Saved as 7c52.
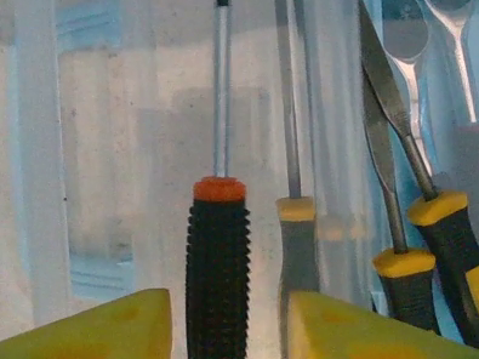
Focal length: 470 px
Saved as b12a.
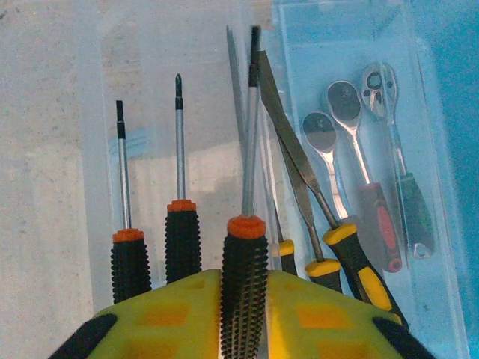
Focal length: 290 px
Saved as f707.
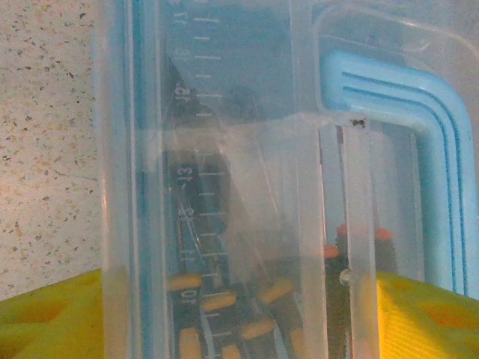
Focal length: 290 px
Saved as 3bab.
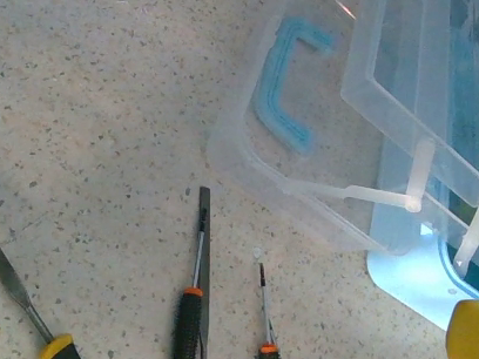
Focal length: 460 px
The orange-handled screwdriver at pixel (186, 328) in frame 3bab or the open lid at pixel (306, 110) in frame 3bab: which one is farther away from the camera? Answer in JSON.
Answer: {"value": "open lid"}
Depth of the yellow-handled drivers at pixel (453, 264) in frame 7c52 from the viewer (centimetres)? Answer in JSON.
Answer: {"value_cm": 13.9}
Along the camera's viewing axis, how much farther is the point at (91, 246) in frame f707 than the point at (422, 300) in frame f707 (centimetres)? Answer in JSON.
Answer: {"value_cm": 10.9}
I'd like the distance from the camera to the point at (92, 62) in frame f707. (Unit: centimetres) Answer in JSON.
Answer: {"value_cm": 18.4}
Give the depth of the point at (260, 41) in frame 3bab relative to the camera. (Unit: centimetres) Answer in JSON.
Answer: {"value_cm": 37.3}
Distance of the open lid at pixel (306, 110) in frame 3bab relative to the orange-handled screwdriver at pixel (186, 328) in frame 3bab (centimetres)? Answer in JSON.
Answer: {"value_cm": 21.0}
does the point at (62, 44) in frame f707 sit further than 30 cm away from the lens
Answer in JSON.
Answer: {"value": false}
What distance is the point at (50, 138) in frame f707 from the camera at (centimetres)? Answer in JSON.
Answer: {"value_cm": 17.6}
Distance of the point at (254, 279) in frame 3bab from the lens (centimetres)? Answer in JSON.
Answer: {"value_cm": 30.4}
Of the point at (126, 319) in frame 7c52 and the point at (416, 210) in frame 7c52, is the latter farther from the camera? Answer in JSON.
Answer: {"value": true}
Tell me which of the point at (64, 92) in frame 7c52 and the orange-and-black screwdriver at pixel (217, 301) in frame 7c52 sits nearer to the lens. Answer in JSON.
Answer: {"value": "orange-and-black screwdriver at pixel (217, 301) in frame 7c52"}
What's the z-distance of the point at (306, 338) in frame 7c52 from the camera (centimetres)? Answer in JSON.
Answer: {"value_cm": 7.6}
